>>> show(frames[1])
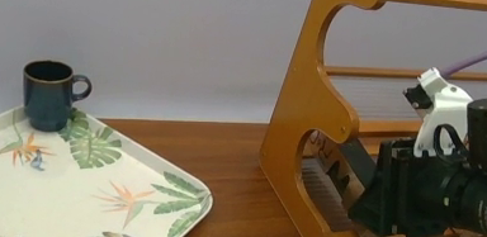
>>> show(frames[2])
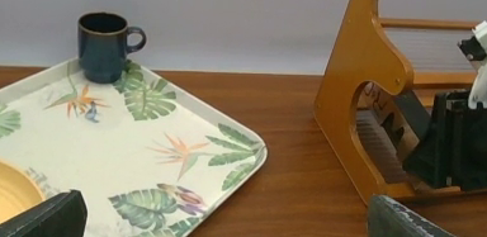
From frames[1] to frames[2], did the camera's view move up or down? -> Down
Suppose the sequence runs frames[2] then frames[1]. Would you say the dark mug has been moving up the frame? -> No
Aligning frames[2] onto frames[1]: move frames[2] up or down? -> Down
